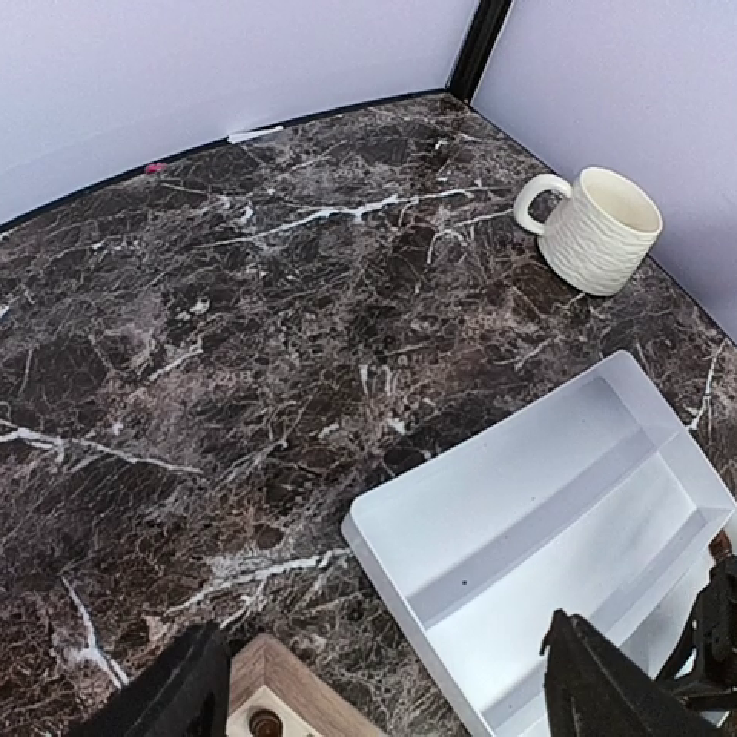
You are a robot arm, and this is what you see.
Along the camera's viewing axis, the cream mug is 41.9 centimeters out.
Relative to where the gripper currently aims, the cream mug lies 18.8 centimeters to the right and 2.5 centimeters up.
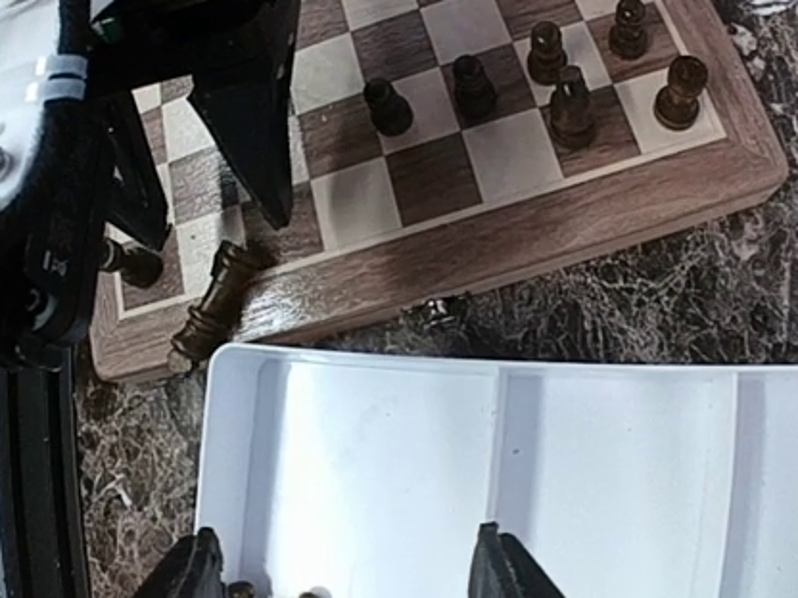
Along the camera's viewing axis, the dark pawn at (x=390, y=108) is 23.7 centimeters out.
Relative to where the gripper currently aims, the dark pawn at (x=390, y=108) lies 1.5 centimeters to the right and 2.6 centimeters up.
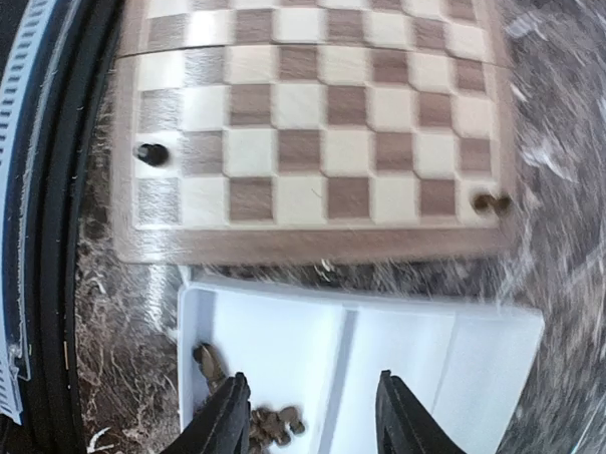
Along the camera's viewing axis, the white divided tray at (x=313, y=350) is 24.2 centimeters out.
